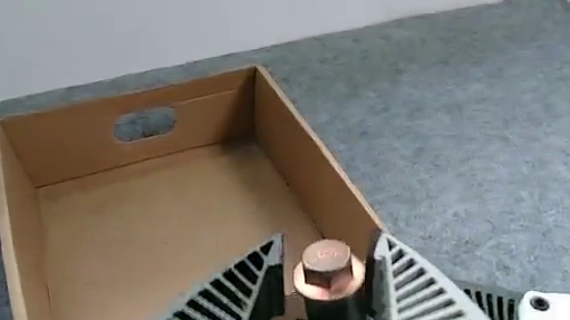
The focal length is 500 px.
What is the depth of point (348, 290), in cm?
14.6
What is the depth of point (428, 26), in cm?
62.2
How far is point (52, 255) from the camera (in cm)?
32.7
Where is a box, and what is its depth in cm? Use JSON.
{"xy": [121, 213], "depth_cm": 35.8}
